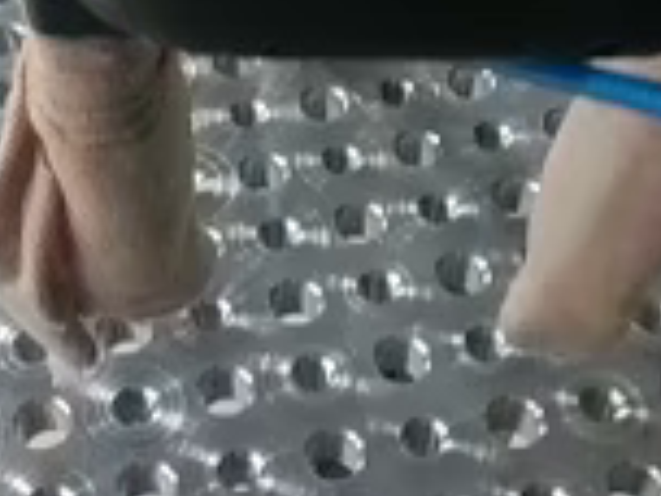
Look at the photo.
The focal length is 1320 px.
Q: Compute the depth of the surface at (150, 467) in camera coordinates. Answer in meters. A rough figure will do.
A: I'd say 0.20 m.
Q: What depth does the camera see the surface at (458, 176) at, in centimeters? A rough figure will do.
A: Roughly 23 cm from the viewpoint.
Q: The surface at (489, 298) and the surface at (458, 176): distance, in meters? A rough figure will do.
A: Looks like 0.03 m.
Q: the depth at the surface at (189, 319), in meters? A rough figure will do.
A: Around 0.21 m.
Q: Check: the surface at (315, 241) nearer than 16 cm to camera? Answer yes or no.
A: no
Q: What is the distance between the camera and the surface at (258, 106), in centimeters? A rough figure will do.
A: I'd say 24 cm.
